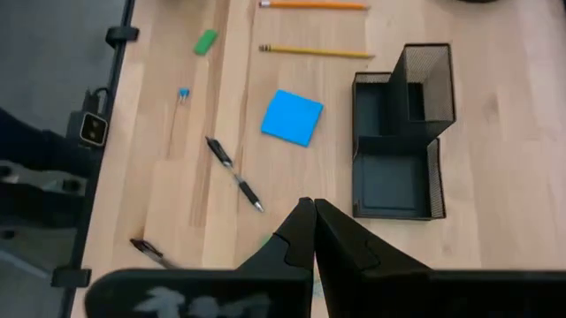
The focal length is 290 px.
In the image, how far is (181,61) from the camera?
49.4 cm

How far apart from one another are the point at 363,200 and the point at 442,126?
0.454 feet

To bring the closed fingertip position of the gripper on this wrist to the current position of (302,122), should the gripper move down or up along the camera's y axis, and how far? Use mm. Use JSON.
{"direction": "up", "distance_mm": 77}

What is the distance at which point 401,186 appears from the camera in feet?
1.309

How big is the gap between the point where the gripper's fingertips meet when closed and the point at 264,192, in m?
0.316

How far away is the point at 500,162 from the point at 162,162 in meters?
0.497

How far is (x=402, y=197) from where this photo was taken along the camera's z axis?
39.5 centimetres

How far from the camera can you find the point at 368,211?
1.295 feet

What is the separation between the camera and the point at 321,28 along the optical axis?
47.9cm

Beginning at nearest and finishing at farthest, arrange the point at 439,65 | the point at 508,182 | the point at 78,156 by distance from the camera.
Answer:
the point at 439,65 < the point at 508,182 < the point at 78,156

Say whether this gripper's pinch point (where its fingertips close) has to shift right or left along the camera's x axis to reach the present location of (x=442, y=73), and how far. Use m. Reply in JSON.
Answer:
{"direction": "right", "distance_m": 0.184}

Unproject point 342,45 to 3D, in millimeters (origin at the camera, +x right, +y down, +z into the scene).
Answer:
(96, -190, 467)

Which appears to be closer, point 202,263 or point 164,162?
point 202,263

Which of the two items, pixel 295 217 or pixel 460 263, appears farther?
pixel 460 263

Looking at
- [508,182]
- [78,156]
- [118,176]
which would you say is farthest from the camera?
[78,156]

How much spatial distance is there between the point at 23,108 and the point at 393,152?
2.016 m

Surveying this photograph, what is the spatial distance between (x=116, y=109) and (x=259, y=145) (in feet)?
0.850

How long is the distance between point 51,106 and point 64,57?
12.10 inches

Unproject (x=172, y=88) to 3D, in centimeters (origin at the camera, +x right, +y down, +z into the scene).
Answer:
(-18.8, -12.3, 48.2)

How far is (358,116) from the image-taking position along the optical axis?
0.431m

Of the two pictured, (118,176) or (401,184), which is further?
(118,176)

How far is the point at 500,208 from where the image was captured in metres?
0.381

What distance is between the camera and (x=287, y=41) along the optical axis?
18.88 inches

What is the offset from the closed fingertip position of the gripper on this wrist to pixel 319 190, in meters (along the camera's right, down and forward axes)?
(0.041, 0.023, 0.305)

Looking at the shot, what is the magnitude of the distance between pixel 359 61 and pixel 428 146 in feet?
0.565

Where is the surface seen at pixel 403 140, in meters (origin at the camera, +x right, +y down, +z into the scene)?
(0.156, -0.028, 0.374)

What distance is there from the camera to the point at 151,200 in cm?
43.7
